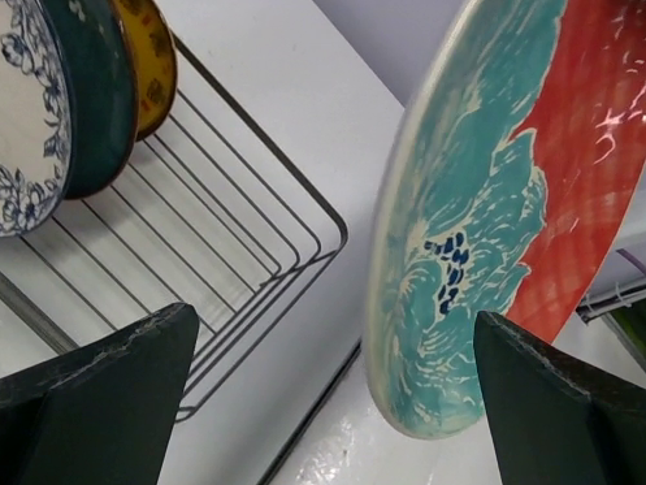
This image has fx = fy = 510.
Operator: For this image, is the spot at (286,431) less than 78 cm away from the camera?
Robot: yes
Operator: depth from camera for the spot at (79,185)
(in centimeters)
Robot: 35.7 cm
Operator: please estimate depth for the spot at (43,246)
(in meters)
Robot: 0.433 m
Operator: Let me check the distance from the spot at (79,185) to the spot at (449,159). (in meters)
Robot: 0.284 m
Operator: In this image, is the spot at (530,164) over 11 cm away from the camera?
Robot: yes
